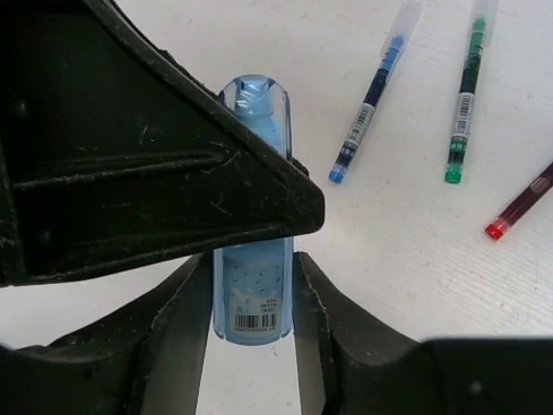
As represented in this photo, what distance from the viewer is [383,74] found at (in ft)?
1.018

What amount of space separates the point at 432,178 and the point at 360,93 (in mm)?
83

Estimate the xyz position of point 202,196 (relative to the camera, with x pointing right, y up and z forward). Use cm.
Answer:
(-1.9, 0.3, 11.7)

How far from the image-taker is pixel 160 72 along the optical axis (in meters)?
0.102

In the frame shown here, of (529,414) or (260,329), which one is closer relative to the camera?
(529,414)

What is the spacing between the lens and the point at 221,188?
0.385 ft

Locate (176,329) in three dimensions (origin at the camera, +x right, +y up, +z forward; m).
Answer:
(-0.022, -0.027, 0.097)

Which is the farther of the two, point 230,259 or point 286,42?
point 286,42

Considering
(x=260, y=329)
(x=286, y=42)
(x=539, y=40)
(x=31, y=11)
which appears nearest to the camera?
(x=31, y=11)

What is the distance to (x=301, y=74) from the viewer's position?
34.4cm

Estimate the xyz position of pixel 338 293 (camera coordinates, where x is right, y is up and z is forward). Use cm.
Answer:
(1.5, -2.1, 10.7)

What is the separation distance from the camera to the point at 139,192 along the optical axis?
0.112m

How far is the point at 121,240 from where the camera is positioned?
0.113m

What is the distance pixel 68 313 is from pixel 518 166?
1.177 ft

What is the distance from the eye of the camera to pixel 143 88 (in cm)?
10.5

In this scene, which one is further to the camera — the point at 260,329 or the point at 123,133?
the point at 260,329

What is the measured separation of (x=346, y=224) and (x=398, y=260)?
1.65 inches

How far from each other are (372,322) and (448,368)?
56mm

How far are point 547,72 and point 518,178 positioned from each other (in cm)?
7.0

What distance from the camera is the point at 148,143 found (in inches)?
4.30

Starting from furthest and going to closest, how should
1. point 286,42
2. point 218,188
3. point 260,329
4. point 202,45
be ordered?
point 202,45 → point 286,42 → point 260,329 → point 218,188

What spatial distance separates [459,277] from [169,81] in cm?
22.1

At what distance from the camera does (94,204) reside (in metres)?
0.109
